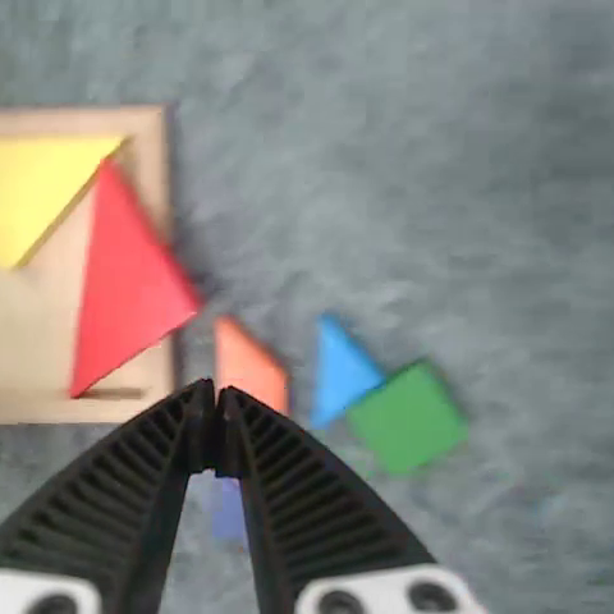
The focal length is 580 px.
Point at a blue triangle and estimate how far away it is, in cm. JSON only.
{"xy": [344, 371], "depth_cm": 22.4}
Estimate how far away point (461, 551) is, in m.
0.243
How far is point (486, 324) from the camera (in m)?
0.223
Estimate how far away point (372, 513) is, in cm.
8.9
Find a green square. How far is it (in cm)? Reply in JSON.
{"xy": [406, 415], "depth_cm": 22.4}
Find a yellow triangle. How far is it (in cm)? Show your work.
Pixel: (1, 186)
Edges: (1, 137), (5, 270)
Span in the image = √((5 − 1)² + (270 − 137)²) = 133 px
Physical span ≈ 5.0 cm
Depth = focal length × physical span ÷ span in the image = 580 × 5.0 ÷ 133 = 21.8 cm
